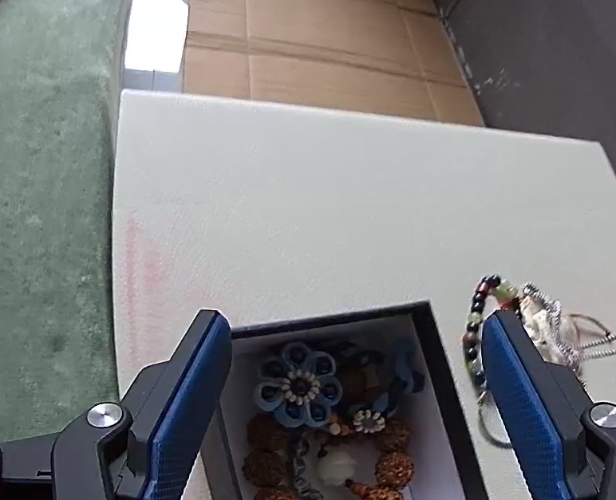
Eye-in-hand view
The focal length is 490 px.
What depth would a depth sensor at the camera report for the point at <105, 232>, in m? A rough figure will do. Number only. 0.24
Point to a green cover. <31, 155>
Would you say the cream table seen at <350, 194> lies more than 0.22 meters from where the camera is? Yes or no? Yes.
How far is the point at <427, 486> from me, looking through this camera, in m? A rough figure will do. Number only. 0.22
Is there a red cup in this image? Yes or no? No.
